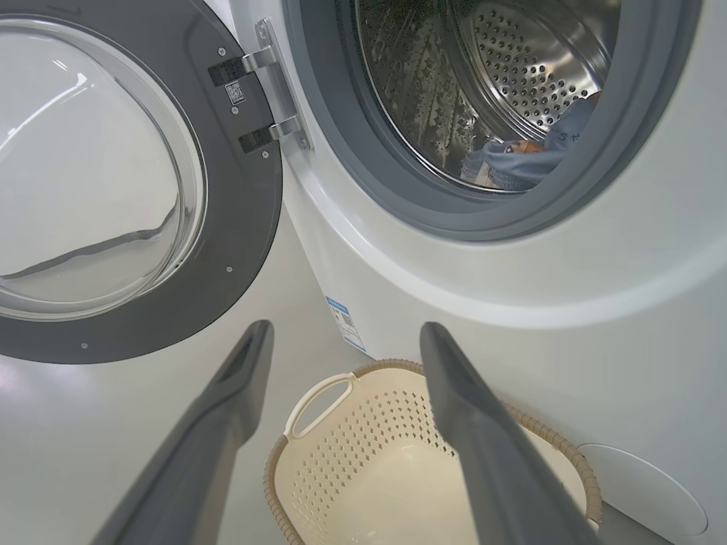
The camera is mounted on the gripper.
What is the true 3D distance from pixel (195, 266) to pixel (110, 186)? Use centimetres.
12.7 centimeters
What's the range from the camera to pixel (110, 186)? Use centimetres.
37.8 centimeters
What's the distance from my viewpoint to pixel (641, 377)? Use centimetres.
27.4 centimeters
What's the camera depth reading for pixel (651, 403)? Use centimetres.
27.9 centimeters
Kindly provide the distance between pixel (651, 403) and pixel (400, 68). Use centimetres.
54.5 centimeters
